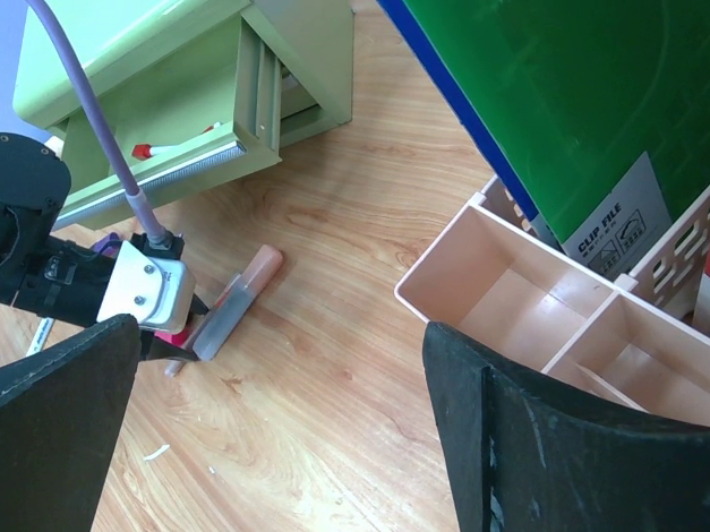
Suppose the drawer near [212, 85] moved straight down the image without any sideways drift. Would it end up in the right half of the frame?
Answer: no
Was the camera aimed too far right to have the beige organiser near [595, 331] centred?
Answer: no
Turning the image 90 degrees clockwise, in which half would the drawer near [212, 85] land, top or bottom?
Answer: top
